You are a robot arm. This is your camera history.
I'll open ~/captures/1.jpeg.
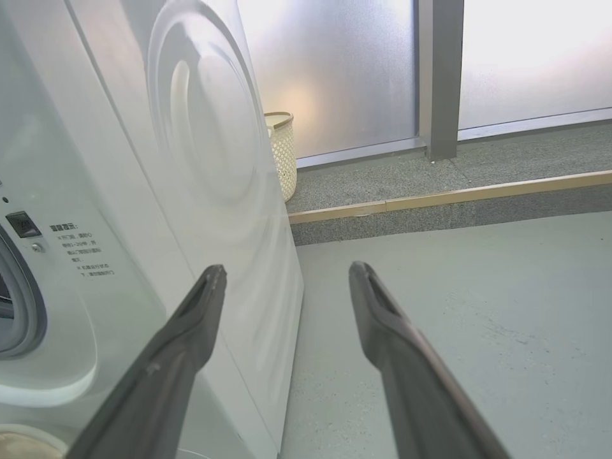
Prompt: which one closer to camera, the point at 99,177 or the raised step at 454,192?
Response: Looks like the point at 99,177.

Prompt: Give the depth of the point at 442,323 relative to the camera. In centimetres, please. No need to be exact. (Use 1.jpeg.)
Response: Approximately 70 cm.

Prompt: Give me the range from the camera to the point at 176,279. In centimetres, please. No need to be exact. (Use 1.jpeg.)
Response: 28 cm.

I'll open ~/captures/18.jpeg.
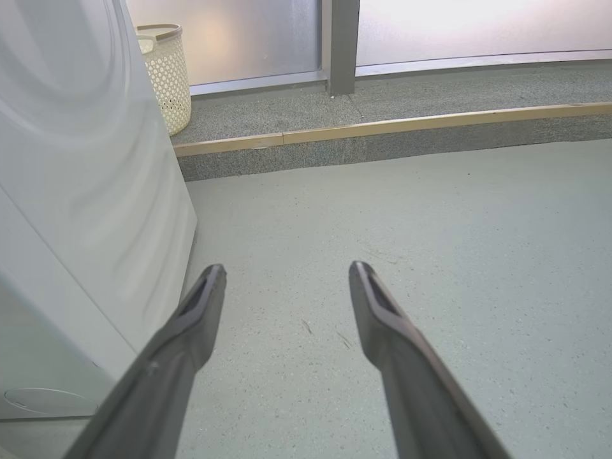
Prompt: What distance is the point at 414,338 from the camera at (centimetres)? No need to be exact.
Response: Looks like 8 cm.

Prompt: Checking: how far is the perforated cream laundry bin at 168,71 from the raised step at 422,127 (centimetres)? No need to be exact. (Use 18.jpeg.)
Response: Estimated: 74 cm.

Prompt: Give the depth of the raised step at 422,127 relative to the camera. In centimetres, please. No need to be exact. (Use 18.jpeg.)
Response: Maybe 96 cm.

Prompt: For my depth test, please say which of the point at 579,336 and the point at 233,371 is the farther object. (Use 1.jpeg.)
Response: The point at 579,336 lies farther out.

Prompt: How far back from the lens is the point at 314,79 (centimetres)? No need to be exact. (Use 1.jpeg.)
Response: 109 cm.

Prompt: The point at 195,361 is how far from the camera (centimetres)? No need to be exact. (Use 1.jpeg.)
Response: It's roughly 8 cm from the lens.

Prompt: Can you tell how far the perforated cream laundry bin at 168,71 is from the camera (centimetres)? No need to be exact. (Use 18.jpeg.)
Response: About 80 cm.

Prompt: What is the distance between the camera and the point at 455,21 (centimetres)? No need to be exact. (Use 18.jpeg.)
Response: 109 cm.

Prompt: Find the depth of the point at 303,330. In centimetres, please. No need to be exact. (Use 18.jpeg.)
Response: The depth is 58 cm.

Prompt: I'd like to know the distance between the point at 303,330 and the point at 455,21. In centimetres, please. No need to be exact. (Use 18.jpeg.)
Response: Just about 117 cm.

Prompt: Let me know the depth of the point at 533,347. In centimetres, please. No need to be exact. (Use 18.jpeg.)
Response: It's 55 cm away.

